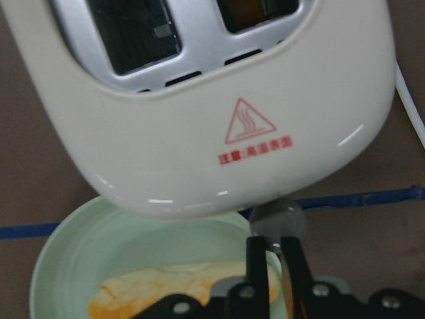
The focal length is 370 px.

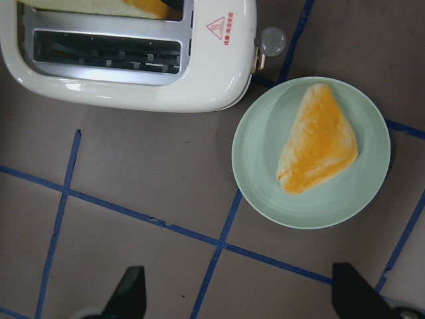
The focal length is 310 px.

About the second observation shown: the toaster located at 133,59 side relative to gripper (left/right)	left
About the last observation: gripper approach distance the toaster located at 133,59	14 centimeters
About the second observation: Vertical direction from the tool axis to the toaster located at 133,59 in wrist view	up
